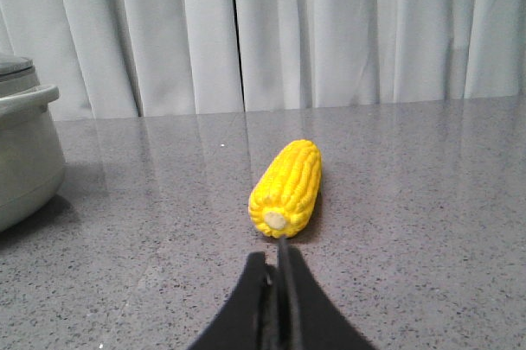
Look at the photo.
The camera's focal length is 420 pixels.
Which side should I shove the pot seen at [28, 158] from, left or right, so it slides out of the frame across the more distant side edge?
Left
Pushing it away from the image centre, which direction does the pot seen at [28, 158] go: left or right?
Left
